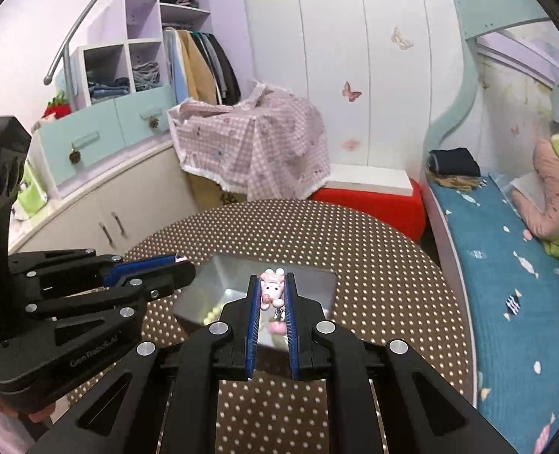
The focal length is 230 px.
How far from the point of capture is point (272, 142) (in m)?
0.928

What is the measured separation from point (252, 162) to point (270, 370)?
782 mm

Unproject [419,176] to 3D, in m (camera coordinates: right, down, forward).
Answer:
(0.974, -0.347, 1.390)

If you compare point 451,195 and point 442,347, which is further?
point 451,195

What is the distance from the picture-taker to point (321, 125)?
1337 millimetres

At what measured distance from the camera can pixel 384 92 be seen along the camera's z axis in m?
1.179

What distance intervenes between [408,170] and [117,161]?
170.6 centimetres

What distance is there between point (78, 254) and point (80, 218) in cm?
76.0

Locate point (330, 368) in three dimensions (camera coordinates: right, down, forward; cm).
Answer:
(1.6, 4.4, 6.2)

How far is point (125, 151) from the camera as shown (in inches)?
33.39

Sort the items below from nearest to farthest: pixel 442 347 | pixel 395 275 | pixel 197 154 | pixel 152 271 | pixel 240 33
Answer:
1. pixel 152 271
2. pixel 442 347
3. pixel 395 275
4. pixel 197 154
5. pixel 240 33

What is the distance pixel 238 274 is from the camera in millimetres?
239

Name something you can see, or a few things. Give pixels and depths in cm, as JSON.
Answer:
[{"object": "silver tin", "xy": [325, 290], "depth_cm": 21.0}, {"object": "pink pig charm", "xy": [271, 289], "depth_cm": 13.3}]

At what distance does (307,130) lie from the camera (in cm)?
120.0

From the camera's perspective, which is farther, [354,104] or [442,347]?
[354,104]

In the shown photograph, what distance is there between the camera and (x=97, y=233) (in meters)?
0.682

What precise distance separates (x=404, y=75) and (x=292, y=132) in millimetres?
845

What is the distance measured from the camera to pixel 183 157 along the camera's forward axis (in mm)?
991
